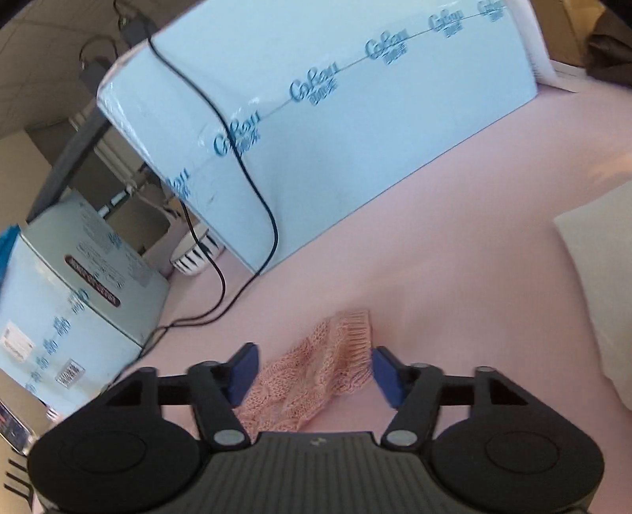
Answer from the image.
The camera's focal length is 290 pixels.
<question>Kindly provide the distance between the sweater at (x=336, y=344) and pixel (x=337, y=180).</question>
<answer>The distance is about 180 millimetres.</answer>
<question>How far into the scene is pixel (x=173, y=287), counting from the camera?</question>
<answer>511 millimetres.</answer>
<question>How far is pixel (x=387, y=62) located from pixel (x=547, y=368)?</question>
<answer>I get 293 millimetres.</answer>
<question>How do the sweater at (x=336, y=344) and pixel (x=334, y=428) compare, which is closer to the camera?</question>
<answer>Pixel (x=334, y=428), it seems.</answer>
